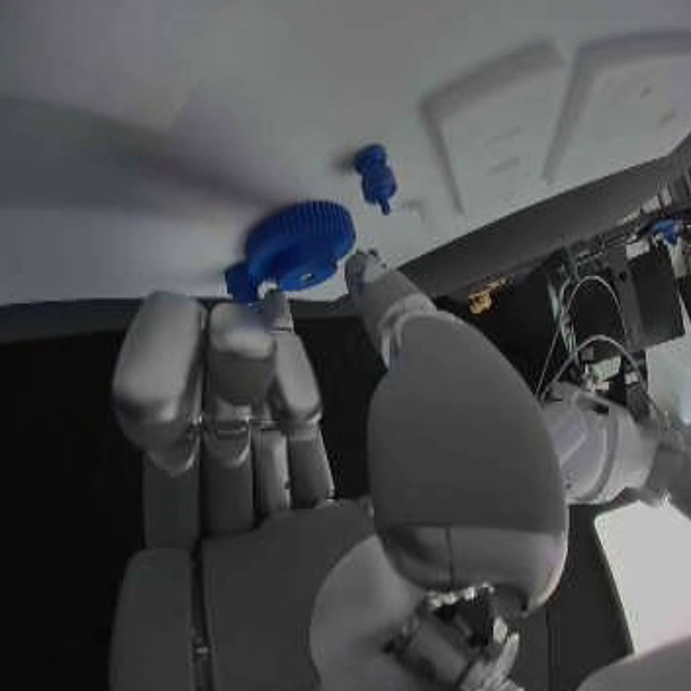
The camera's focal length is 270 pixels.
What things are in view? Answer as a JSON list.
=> ["robot hand", "large blue gear", "small blue part", "pale tabletop", "cables"]
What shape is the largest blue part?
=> Round with a toothed edge
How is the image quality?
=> Dim and somewhat blurry
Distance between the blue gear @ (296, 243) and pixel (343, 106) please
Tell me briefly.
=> 5.9 cm
